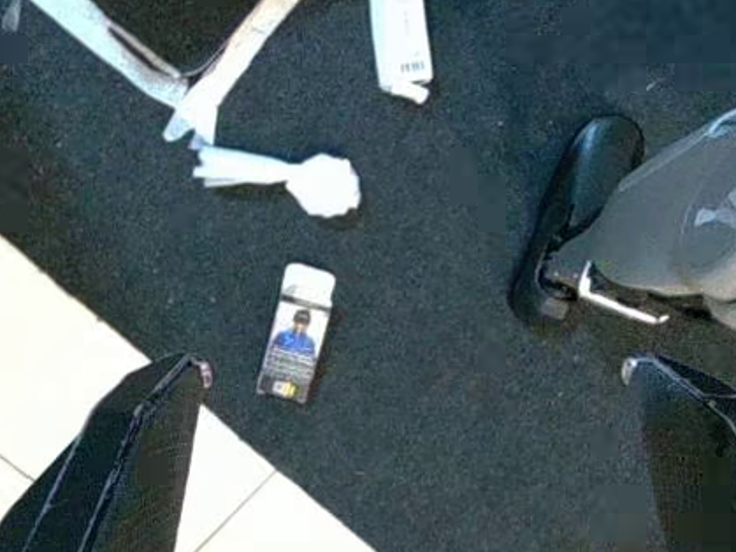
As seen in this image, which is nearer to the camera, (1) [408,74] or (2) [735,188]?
(2) [735,188]

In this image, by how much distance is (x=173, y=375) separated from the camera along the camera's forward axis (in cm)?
10.0

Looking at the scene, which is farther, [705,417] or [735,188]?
[735,188]

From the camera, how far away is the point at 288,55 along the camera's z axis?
608mm

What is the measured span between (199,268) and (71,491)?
0.592 meters

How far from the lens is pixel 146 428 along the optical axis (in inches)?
3.33

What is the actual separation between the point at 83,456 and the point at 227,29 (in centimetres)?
57.6

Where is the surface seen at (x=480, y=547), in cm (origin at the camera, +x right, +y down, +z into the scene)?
(11.6, 27.8, 71.9)

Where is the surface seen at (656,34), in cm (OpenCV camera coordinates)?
(24.8, -20.7, 60.7)

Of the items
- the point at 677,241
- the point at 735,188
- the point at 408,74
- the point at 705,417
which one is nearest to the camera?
the point at 705,417

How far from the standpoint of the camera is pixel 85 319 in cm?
66.9

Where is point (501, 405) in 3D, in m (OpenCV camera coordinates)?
(0.130, 0.125, 0.682)

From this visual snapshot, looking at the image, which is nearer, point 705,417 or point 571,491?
point 705,417

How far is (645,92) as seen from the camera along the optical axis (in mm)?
617

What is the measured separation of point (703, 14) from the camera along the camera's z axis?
1.983 feet

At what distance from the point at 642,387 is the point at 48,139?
0.628 meters

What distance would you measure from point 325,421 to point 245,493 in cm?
11.5

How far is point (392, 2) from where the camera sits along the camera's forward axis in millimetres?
573

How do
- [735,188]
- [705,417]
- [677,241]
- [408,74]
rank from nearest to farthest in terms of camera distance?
[705,417]
[735,188]
[677,241]
[408,74]

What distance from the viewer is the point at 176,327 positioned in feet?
2.188

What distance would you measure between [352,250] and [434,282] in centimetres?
8.1

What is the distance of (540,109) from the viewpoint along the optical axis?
62.0cm

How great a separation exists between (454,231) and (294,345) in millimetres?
179
